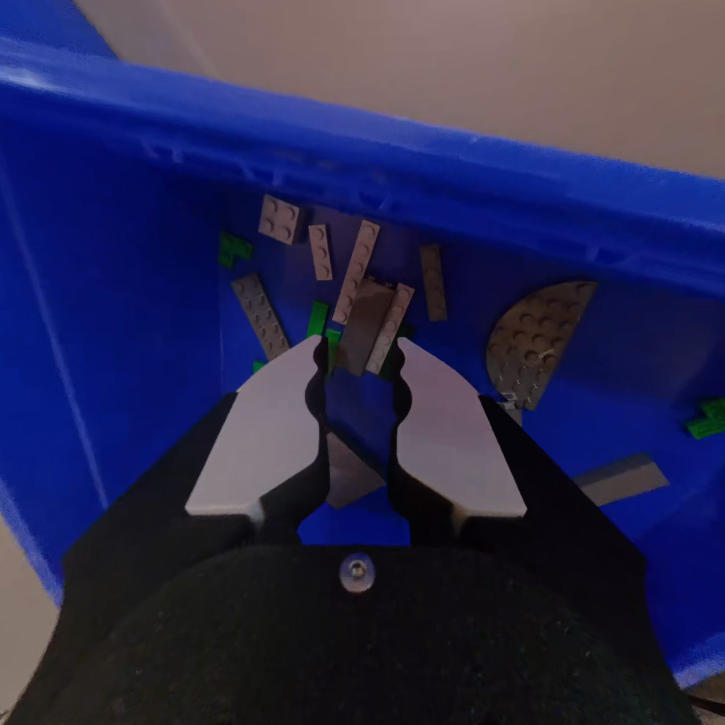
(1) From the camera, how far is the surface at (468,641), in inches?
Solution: approximately 1.7 in
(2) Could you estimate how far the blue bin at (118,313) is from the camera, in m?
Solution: approximately 0.116 m
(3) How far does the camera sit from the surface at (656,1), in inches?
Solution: approximately 3.6 in
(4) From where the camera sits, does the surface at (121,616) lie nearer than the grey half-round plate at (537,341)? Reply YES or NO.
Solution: YES
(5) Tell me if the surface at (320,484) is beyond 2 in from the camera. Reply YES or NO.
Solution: YES
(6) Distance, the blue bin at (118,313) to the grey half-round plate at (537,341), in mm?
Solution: approximately 171 mm
